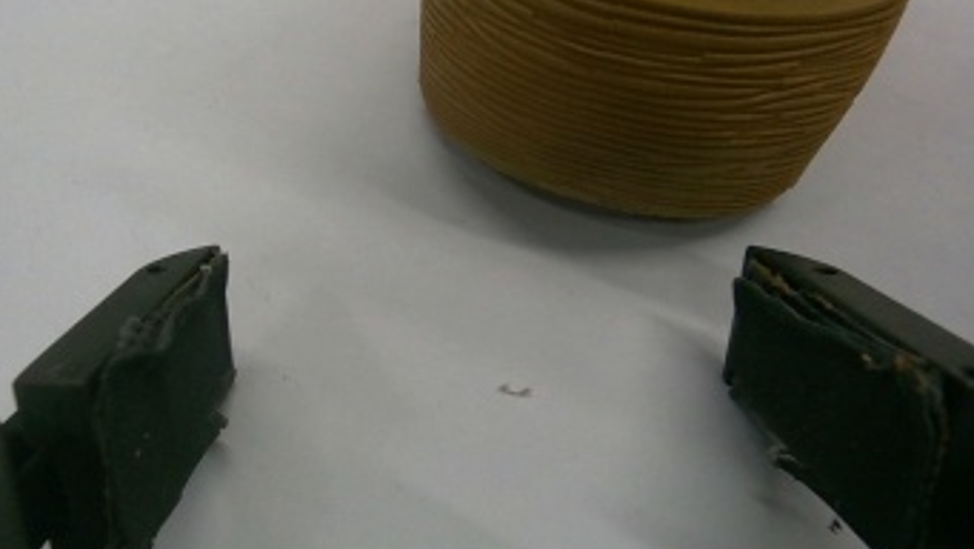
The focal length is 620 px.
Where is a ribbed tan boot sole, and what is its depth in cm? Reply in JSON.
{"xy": [649, 52], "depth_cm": 8.9}
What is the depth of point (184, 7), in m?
0.17
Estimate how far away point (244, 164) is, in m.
0.13
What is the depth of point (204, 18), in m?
0.17
